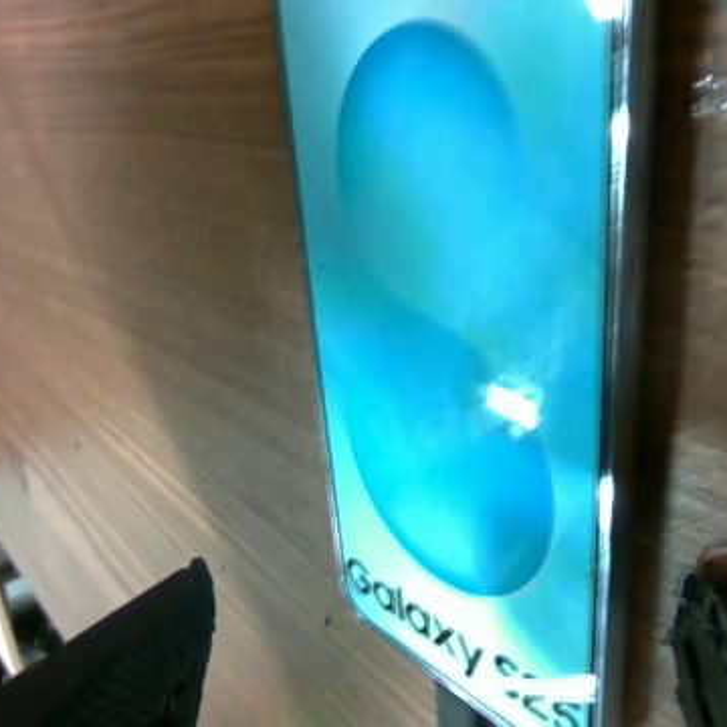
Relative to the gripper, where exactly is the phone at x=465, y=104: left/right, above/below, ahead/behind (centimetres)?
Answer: Right 0.2 cm / up 6.6 cm / forward 2.2 cm.
